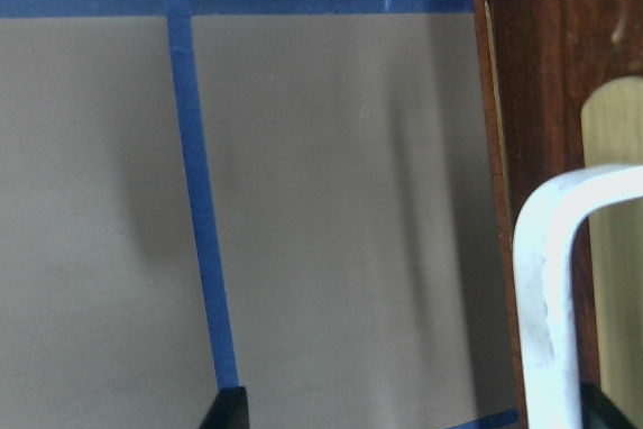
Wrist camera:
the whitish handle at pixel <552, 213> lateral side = Right
